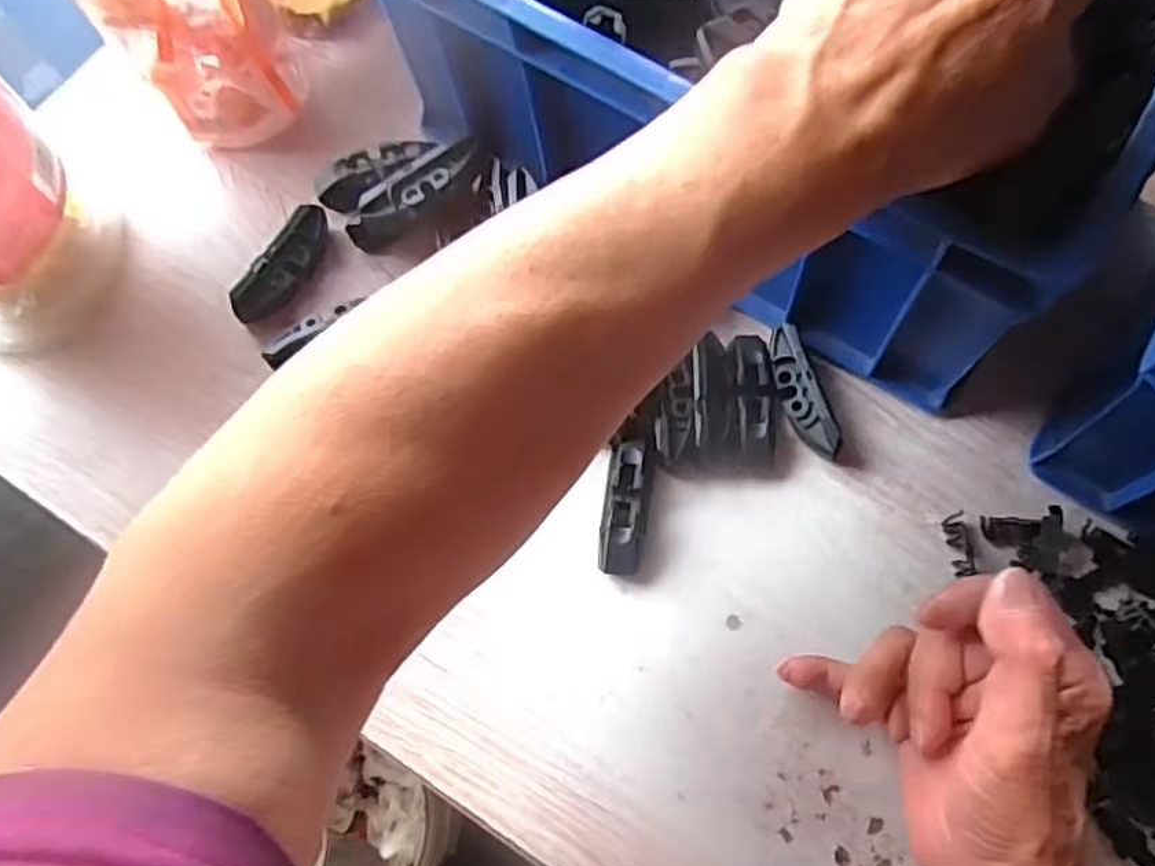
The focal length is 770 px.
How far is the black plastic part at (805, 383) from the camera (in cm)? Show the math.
Opposite edges: (775, 328), (832, 461)
Real size ≈ 7.2 cm
Apparent size = √((832 - 775)² + (461 - 328)²) = 145 px
Distance = focal length × real size / apparent size = 770 × 7.2 / 145 = 38.2 cm
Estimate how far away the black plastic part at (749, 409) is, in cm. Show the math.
Opposite edges: (747, 334), (761, 468)
Real size ≈ 6.7 cm
Apparent size = √((761 - 747)² + (468 - 334)²) = 135 px
Distance = focal length × real size / apparent size = 770 × 6.7 / 135 = 38.2 cm
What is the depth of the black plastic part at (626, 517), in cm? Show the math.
Opposite edges: (635, 438), (617, 578)
Real size ≈ 6.8 cm
Apparent size = √((635 - 617)² + (578 - 438)²) = 141 px
Distance = focal length × real size / apparent size = 770 × 6.8 / 141 = 37.1 cm
